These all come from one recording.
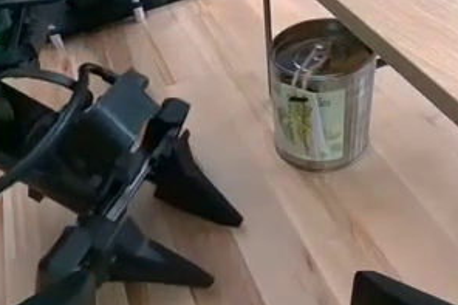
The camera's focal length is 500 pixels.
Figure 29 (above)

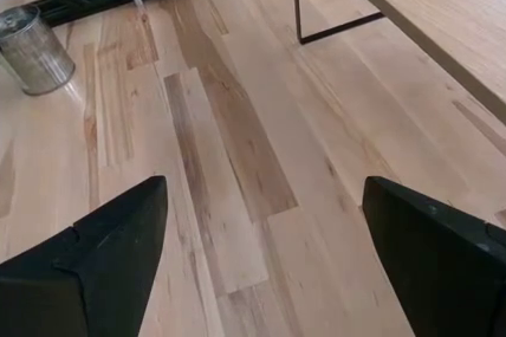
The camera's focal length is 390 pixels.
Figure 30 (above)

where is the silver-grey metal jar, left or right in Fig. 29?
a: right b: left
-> a
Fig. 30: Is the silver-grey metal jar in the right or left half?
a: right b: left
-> b
